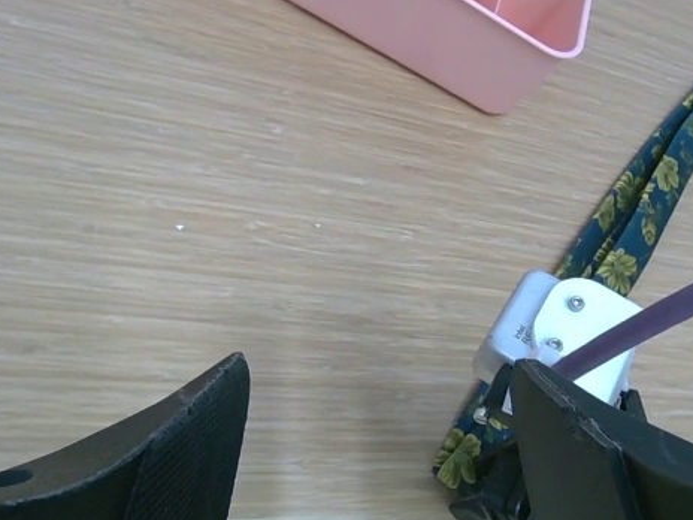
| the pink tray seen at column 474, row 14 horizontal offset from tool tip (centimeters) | right: 5.7 |
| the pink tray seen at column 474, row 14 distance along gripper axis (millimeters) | 308 |
